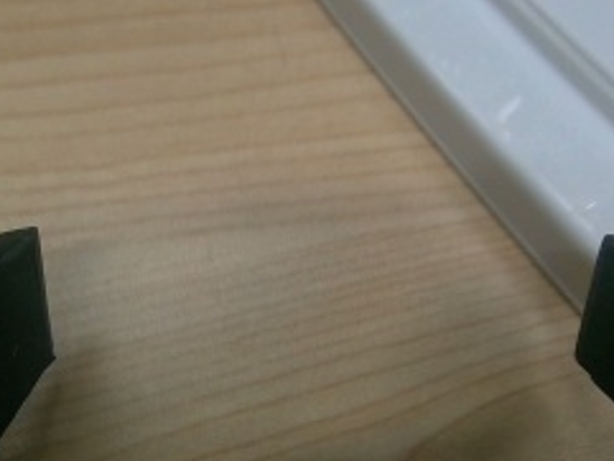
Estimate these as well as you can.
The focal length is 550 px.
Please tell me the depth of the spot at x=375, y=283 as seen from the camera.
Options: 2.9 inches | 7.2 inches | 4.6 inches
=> 4.6 inches
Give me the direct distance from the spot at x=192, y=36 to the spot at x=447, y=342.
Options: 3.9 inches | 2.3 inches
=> 3.9 inches
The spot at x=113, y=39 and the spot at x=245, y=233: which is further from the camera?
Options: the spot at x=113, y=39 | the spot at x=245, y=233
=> the spot at x=113, y=39
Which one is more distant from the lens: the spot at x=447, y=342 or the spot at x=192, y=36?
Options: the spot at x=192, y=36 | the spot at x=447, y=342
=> the spot at x=192, y=36
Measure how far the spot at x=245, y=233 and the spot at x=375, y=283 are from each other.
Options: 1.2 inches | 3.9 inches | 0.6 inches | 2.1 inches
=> 1.2 inches
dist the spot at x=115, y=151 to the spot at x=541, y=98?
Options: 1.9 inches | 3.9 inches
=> 3.9 inches
